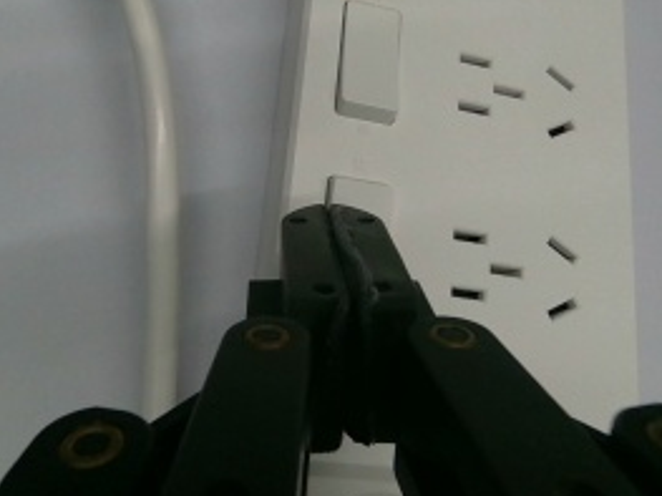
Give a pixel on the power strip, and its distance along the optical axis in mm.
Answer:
(459, 185), 125 mm

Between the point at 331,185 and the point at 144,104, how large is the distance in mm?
44

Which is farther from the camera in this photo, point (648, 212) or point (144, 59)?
point (648, 212)

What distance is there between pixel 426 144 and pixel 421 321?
0.190 feet

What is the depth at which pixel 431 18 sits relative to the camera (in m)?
0.133

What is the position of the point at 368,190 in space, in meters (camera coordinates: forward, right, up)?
(0.118, 0.008, 0.012)

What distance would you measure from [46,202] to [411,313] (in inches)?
3.62

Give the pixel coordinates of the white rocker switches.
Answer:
(361, 200)

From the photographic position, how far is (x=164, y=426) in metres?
0.067

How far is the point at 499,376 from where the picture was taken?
0.068m

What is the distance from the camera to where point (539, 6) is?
14.4 cm

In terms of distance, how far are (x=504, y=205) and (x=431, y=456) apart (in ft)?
0.240

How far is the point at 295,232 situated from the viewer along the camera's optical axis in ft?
0.302

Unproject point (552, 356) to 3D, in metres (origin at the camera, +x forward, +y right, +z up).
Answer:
(0.122, 0.048, -0.024)

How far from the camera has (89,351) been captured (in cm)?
11.8

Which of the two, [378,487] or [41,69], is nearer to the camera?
[378,487]

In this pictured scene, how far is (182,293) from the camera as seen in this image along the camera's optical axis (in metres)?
0.127

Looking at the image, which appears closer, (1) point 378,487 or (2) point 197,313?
(1) point 378,487

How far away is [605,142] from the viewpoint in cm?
13.9
